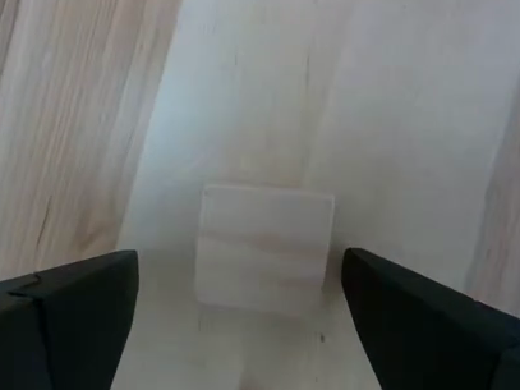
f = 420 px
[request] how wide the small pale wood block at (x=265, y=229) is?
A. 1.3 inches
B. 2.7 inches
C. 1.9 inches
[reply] A.
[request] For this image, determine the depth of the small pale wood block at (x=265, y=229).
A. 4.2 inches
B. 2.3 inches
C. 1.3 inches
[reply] A.
